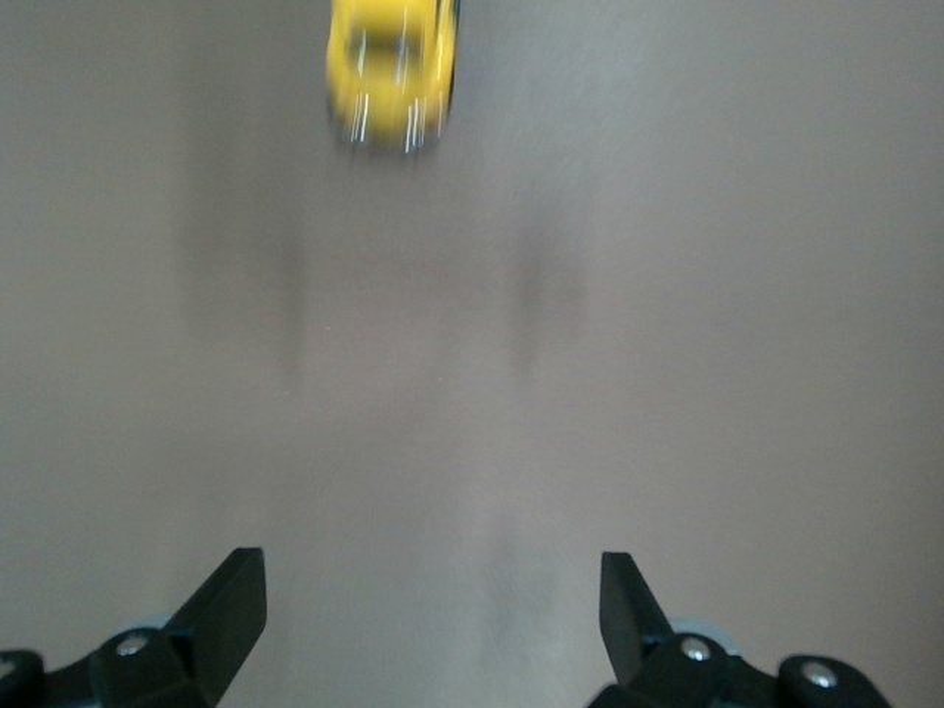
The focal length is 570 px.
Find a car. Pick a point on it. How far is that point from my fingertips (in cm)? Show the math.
Where the fingertips would meet: pixel (438, 564), depth ≈ 16.4 cm
Car: pixel (391, 67), depth ≈ 18.6 cm
Ahead = object depth - fingertip depth = 18.6 - 16.4 = 2.2 cm
Right of the fingertips ≈ -1.7 cm
Down from the fingertips ≈ -15.5 cm
Distance = sqrt(ahead^2 + right^2 + down^2) = sqrt(2.2^2 + (-1.7)^2 + (-15.5)^2) = 15.7 cm
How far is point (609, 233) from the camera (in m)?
0.224
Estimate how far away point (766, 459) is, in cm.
23.6
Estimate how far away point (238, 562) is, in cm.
13.8
